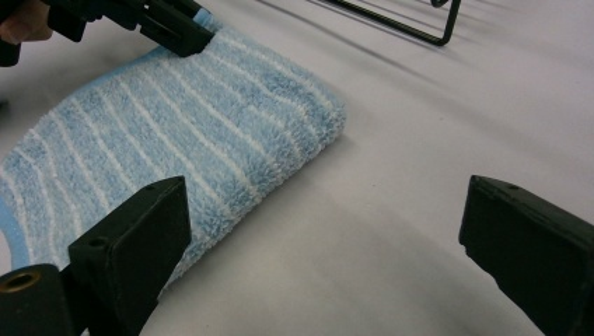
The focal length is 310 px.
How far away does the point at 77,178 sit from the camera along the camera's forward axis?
0.523 feet

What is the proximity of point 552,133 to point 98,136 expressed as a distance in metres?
0.23

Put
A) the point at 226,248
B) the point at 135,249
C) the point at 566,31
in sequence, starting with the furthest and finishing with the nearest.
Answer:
the point at 566,31
the point at 226,248
the point at 135,249

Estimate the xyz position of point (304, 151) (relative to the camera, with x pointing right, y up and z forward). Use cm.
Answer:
(0.4, 0.8, 14.9)

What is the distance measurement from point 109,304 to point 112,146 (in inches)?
5.06

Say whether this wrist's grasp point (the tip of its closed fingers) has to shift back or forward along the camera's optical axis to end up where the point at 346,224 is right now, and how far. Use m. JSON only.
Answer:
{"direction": "forward", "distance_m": 0.025}

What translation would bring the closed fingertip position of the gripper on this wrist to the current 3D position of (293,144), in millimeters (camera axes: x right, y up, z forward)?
(-10, 17, 34)

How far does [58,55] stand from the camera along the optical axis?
26.1 cm

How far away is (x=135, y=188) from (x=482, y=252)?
0.466ft

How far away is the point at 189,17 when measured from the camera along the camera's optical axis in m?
0.20

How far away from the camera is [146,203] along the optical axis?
3.01 inches

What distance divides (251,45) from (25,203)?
5.98 inches

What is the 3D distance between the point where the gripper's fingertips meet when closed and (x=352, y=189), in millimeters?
38

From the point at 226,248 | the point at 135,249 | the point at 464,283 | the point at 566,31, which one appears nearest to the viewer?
the point at 135,249

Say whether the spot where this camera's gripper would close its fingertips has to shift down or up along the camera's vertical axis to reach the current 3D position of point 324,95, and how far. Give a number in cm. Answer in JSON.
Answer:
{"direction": "up", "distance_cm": 4.3}

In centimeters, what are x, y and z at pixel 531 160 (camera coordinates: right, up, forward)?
(10.6, 0.3, 13.6)

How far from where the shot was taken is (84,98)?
0.609 feet

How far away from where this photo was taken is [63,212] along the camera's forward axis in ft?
0.50

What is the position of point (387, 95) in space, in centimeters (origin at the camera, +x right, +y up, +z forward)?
(5.1, 4.0, 17.0)

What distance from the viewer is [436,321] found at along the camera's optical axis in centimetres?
11.2

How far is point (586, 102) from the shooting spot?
146mm

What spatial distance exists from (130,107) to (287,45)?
108 millimetres

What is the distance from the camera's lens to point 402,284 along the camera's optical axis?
12.0 cm

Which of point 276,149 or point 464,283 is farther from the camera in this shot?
point 276,149

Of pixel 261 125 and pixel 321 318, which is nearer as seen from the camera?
pixel 321 318
